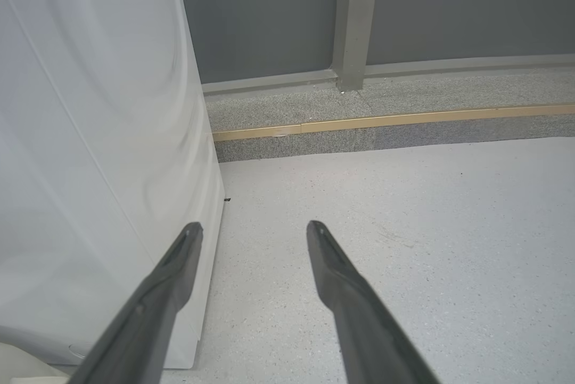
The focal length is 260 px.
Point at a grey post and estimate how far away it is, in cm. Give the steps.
Pixel: (356, 56)
Edge pixels: (334, 43), (368, 46)
Size in pixels = √((368 − 334)² + (46 − 43)²) = 34 px
Physical size ≈ 11.0 cm
Depth = focal length × physical size ÷ size in pixels = 260 × 11.0 ÷ 34 = 84.1 cm
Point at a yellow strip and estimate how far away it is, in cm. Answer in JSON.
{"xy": [522, 111], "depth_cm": 75.7}
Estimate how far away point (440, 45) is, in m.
0.894
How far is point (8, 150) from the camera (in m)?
0.148
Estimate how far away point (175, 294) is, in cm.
8.1
